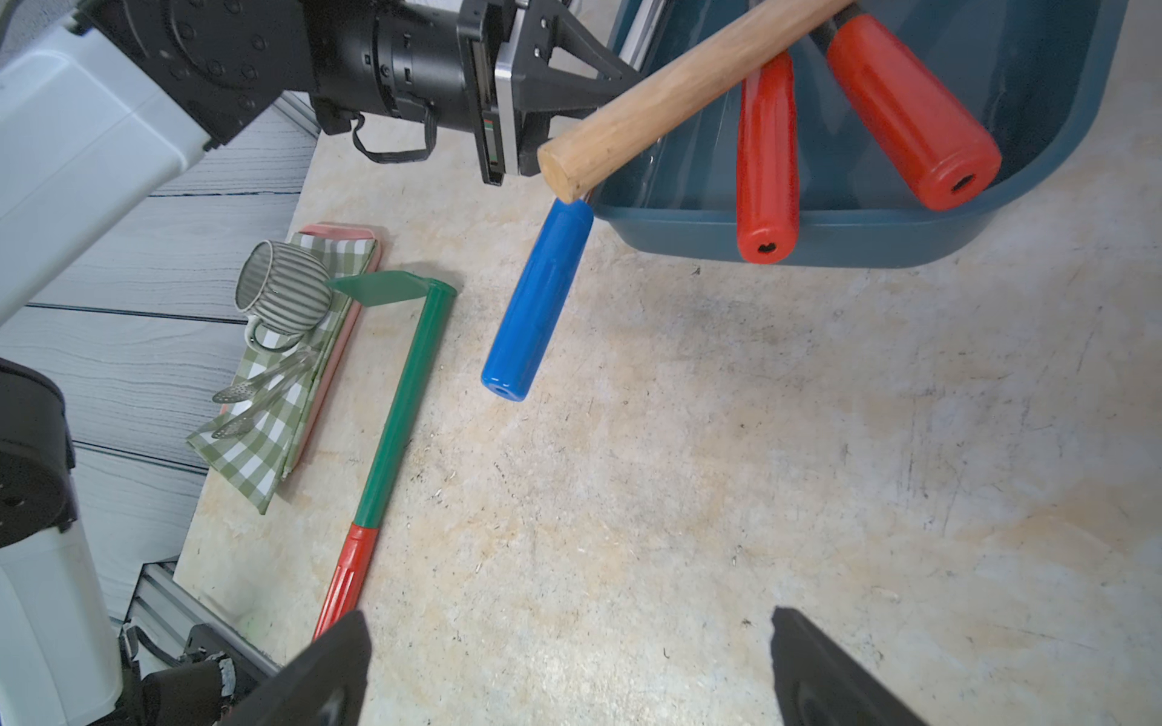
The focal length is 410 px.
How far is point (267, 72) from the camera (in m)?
0.204
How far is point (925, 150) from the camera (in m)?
0.161
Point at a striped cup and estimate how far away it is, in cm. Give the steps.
Position in the image: (280, 293)
Opposite edges: (235, 290), (328, 308)
Size in the image = √((328 − 235)² + (308 − 290)²) = 95 px
Real size ≈ 11.2 cm
Distance = focal length × real size ÷ size in the image = 410 × 11.2 ÷ 95 = 48.3 cm
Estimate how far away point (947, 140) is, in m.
0.156
